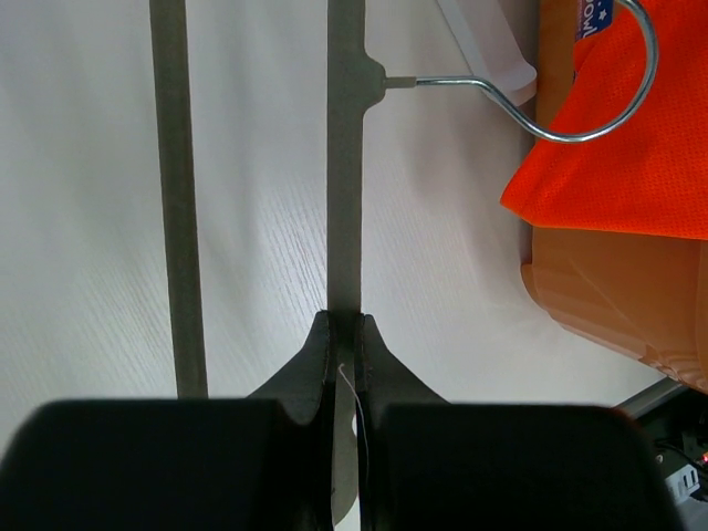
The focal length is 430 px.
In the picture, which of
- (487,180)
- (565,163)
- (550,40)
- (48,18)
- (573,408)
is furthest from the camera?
(487,180)

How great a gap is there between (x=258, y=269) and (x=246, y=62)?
0.440ft

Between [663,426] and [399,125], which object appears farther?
[663,426]

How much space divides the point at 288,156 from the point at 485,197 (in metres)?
0.155

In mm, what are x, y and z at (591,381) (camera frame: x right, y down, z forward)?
(217, 103, 394)

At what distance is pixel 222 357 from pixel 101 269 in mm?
95

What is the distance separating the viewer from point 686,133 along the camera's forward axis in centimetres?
17.5

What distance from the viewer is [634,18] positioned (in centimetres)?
17.9

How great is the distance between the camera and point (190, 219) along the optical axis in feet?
0.522

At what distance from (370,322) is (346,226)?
0.110ft

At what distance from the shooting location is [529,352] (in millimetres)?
369

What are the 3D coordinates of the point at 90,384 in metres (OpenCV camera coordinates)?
(-0.170, 0.074, 0.274)

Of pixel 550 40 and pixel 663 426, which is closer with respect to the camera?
pixel 550 40

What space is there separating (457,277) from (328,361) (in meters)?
0.254

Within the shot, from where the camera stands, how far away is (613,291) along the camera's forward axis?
25.1 centimetres

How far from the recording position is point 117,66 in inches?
10.01

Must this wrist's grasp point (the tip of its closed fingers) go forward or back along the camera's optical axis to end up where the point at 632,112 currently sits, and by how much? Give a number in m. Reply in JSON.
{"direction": "forward", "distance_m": 0.030}

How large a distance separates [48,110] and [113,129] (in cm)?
3.5

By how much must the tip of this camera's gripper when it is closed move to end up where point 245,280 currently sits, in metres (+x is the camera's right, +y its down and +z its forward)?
(-0.073, -0.012, 0.144)

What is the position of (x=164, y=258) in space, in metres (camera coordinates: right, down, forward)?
(-0.123, -0.007, 0.276)

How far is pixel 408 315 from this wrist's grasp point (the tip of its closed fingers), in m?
0.188

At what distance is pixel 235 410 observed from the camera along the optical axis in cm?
3.4

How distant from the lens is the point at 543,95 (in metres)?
0.306

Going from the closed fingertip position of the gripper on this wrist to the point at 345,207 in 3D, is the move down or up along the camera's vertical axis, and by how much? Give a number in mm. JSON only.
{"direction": "up", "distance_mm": 40}

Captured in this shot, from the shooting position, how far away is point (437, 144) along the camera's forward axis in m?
0.319

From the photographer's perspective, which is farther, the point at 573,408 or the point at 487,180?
the point at 487,180

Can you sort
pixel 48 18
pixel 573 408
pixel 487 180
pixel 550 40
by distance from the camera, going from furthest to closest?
pixel 487 180 → pixel 550 40 → pixel 48 18 → pixel 573 408
